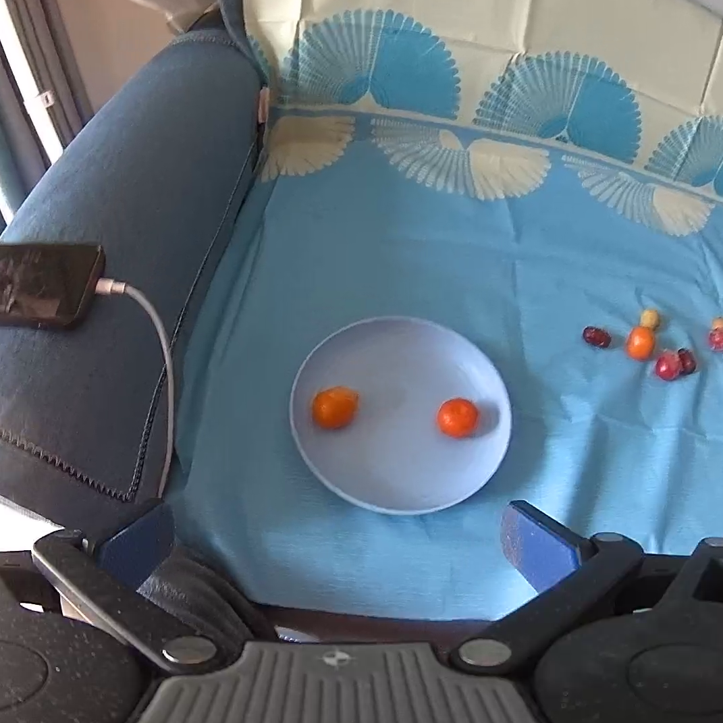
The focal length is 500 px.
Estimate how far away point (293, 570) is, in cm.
37.6
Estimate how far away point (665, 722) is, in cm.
4.0
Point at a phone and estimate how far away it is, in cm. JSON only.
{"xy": [16, 285], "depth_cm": 31.2}
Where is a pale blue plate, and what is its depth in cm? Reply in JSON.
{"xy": [399, 492], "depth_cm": 39.9}
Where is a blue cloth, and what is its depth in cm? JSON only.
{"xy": [422, 255], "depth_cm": 54.8}
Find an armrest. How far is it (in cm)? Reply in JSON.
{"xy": [99, 309], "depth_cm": 33.0}
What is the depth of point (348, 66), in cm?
58.6
